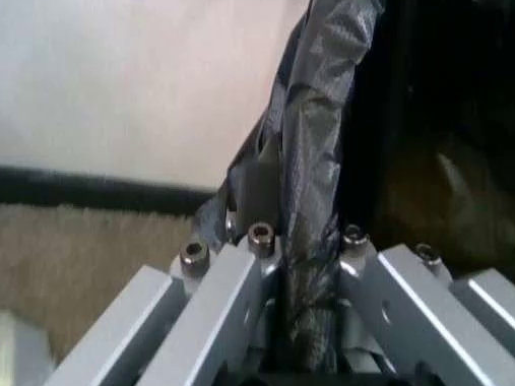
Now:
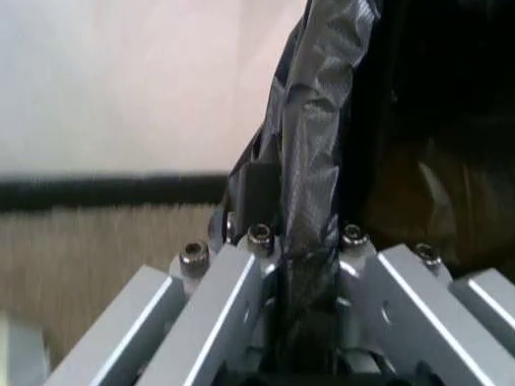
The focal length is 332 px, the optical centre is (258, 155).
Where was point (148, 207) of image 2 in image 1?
[155, 215]
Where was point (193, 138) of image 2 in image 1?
[205, 152]
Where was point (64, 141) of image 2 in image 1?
[78, 141]
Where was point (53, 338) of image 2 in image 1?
[57, 338]
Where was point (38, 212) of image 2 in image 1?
[44, 207]
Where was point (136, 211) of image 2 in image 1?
[142, 218]
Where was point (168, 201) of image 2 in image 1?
[174, 213]
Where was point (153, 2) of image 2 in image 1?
[181, 19]
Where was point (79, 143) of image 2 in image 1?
[93, 145]
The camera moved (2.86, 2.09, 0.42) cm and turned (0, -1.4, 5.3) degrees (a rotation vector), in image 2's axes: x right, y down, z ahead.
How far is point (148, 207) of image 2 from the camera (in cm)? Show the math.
Same point in image 1: (155, 215)
Lens distortion: small, but non-square pixels can throw off triangulation
Depth by eye: about 50.8 cm
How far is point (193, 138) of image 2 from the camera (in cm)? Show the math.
Same point in image 1: (205, 152)
Lens distortion: small
Corrected for the turn = (205, 152) rotated by (0, 1.4, -5.3) degrees = (213, 157)
Shift in x = 213 - 193 = 20 px
Pixels from centre = 213 - 258 = -45 px
Depth = (focal length * move right - pixels from centre * move ahead) / shift = (332 * 2.86 - (-45) * 0.42) / 20 = (949.52 - (-18.9)) / 20 = 968.42 / 20 = 48.4 cm
